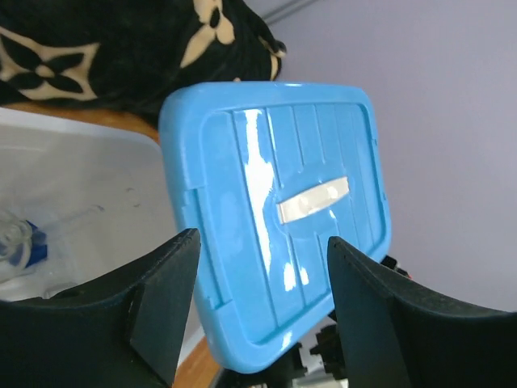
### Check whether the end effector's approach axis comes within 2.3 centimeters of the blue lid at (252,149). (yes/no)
no

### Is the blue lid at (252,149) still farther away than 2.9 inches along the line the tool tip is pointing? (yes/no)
yes

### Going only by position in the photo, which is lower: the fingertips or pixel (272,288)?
pixel (272,288)

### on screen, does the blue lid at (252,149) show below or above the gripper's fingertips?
above

